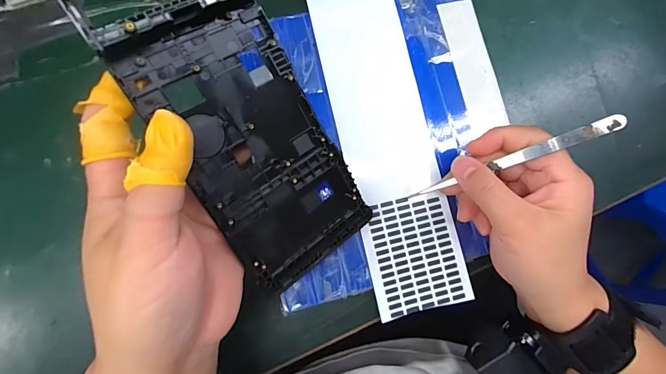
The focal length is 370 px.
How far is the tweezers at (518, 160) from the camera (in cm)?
23.0
